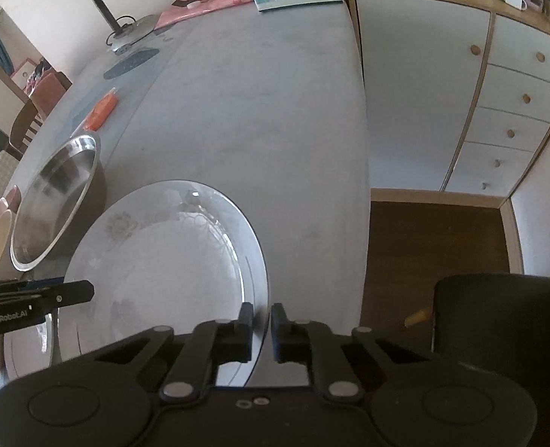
**Question:** The spot at pixel column 392, row 23 or the spot at pixel column 60, row 150, farther from camera? Reply in plain English.
**Answer:** As for the spot at pixel column 392, row 23 and the spot at pixel column 60, row 150, the farther away is the spot at pixel column 392, row 23.

**Question:** At what distance from the camera does the spot at pixel column 76, row 367 appear? Reply in plain English.
**Answer:** The camera sees the spot at pixel column 76, row 367 at a depth of 2.0 inches.

**Question:** please estimate depth for the spot at pixel column 272, row 244
Reply in plain English.
**Answer:** The spot at pixel column 272, row 244 appears at a camera distance of 8.9 inches.

**Question:** Estimate the distance that separates the spot at pixel column 60, row 150 and the spot at pixel column 272, row 244. Reply in plain English.
**Answer:** In the real scene, the spot at pixel column 60, row 150 and the spot at pixel column 272, row 244 are separated by 13.9 inches, point to point.

**Question:** How far off is the spot at pixel column 381, row 144 from whoever took this picture? Reply in plain English.
**Answer:** The distance from the camera to the spot at pixel column 381, row 144 is 32.3 inches.

